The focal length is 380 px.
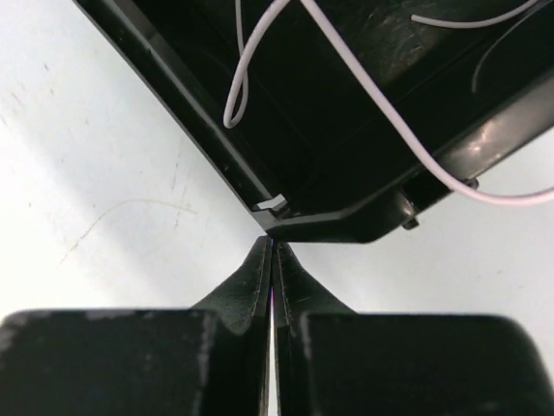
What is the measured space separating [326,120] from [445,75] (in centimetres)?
4.5

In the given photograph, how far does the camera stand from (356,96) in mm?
146

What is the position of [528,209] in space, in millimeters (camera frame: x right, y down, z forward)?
(99, 1, 148)

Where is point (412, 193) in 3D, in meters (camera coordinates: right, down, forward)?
(0.035, -0.004, 0.098)

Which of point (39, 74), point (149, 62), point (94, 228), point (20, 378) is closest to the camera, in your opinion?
point (20, 378)

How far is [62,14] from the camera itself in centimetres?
15.7

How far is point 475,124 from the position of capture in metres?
0.089

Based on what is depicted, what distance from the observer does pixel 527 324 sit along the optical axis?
0.164 m

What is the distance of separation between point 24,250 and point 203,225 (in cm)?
10.9

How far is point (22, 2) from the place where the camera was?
159 mm

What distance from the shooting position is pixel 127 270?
0.196 meters

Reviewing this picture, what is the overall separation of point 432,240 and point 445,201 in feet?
0.057

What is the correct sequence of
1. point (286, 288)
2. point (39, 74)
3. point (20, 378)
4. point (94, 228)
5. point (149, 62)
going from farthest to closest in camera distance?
1. point (94, 228)
2. point (39, 74)
3. point (149, 62)
4. point (286, 288)
5. point (20, 378)

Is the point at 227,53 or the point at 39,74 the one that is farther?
the point at 39,74

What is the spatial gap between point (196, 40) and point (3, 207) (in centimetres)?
14.7

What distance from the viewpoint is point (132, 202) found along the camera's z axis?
0.181m

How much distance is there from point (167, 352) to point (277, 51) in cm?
13.4

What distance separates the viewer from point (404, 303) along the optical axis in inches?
6.74

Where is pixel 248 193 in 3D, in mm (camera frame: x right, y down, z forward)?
(-10, -5, 135)

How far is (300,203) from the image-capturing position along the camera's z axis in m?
0.129

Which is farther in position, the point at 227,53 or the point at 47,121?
the point at 47,121

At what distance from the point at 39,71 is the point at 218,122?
104 millimetres

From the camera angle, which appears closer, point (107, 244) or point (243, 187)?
point (243, 187)
